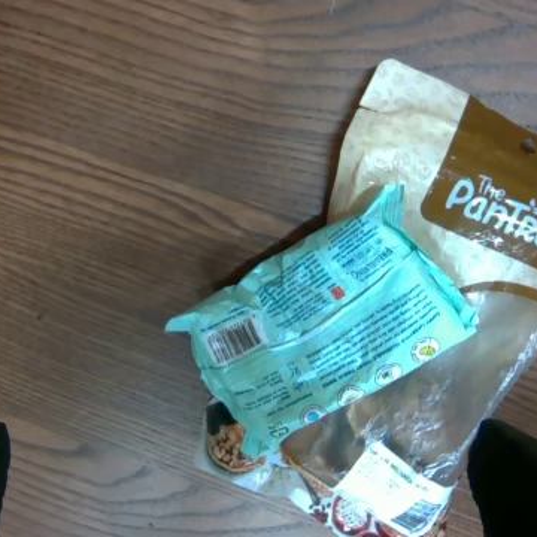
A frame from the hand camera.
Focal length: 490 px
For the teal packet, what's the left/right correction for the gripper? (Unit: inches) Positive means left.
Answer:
-2.0
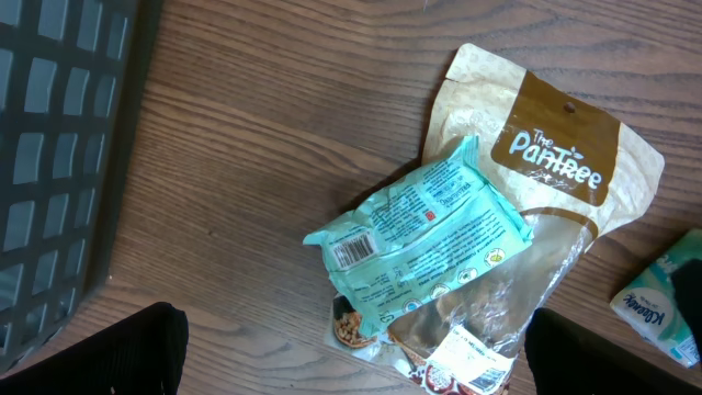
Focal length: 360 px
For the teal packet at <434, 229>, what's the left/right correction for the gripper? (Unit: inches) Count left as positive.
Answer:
-2.0
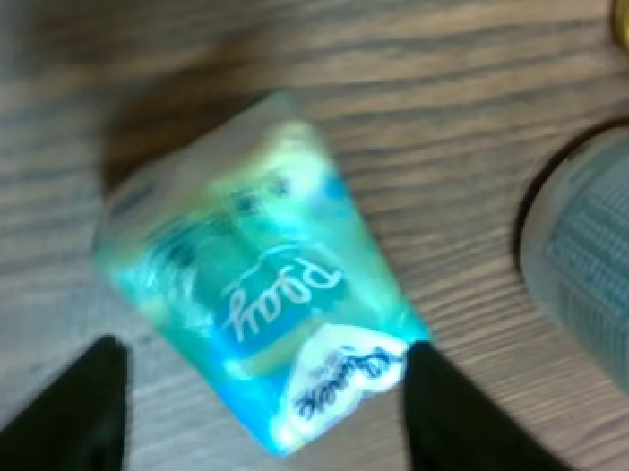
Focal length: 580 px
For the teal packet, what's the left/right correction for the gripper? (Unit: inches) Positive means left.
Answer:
0.3
